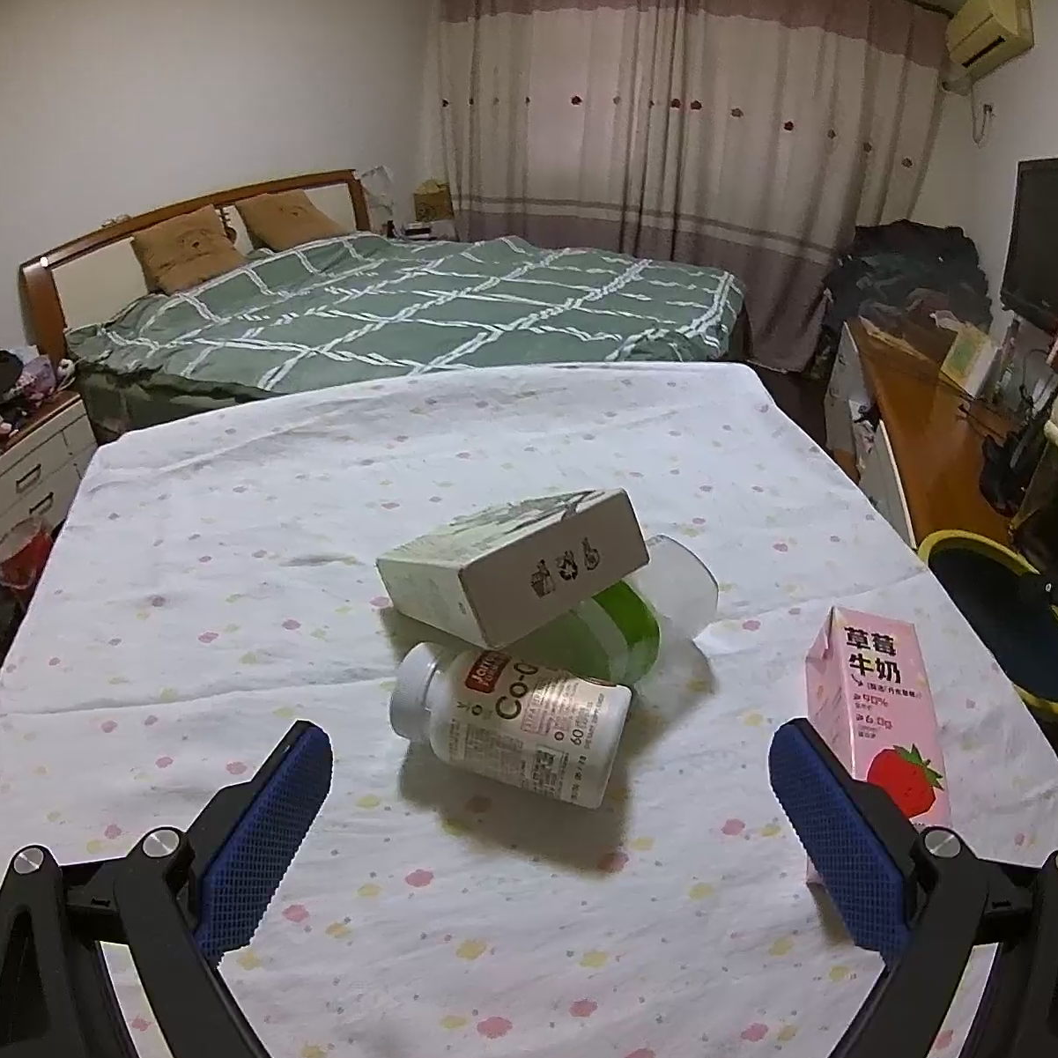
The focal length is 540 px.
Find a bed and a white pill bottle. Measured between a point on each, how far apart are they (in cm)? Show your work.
Bed: at (417, 307), depth ≈ 133.1 cm
White pill bottle: at (514, 722), depth ≈ 17.9 cm
Gap in the image plane ≈ 86.8 cm
Depth gap = 133.1 - 17.9 = 115.2 cm
Straight-line distance = sqrt(gap in the image plane^2 + depth gap^2) = sqrt(86.8^2 + 115.2^2) = 144.2 cm
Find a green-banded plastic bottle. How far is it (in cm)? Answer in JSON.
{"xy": [637, 617], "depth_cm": 21.4}
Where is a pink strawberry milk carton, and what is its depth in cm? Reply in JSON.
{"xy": [884, 695], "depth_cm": 19.1}
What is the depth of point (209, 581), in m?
0.281
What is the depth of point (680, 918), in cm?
16.5
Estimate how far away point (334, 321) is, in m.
1.257
